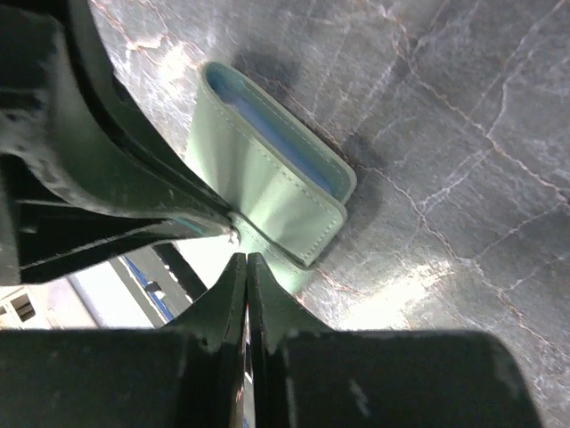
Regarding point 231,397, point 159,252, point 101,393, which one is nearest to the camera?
point 101,393

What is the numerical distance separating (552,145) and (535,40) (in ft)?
0.076

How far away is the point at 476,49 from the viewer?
0.306 ft

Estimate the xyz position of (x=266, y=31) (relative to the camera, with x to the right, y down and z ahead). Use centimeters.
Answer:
(-0.6, -6.2, 13.1)

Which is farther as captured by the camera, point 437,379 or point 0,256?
point 0,256

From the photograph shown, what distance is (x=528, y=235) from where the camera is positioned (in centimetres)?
10.3

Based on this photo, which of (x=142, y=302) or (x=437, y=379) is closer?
(x=437, y=379)

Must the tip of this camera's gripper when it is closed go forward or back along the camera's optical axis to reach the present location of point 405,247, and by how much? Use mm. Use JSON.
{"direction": "back", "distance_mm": 18}

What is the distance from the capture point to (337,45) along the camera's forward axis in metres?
0.116

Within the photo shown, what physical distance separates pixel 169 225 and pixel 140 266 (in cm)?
21.6

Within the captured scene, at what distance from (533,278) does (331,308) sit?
0.270 feet

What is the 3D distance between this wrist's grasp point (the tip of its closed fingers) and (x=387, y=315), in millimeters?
57

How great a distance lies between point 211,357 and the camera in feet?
0.136

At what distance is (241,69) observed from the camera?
0.481ft

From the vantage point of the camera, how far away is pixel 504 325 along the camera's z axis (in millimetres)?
118

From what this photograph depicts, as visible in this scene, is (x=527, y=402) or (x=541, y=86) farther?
(x=541, y=86)

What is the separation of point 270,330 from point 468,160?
0.229 feet

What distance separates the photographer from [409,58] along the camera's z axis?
0.104 meters

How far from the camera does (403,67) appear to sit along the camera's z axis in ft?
0.348

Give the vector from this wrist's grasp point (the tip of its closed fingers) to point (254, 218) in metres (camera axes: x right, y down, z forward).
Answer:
(0.002, -0.016, 0.003)

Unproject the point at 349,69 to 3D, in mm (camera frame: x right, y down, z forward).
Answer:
(19, -43, 117)

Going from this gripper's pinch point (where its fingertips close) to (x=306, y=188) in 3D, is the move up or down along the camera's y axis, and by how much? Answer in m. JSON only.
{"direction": "up", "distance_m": 0.026}

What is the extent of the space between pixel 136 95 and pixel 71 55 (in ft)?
0.501

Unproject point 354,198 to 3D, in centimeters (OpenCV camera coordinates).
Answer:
(2.4, -0.5, 13.7)

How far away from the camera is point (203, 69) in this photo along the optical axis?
138 mm

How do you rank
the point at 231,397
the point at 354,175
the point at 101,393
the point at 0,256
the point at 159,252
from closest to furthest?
the point at 101,393
the point at 231,397
the point at 0,256
the point at 354,175
the point at 159,252

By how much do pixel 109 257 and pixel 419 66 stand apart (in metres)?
0.119
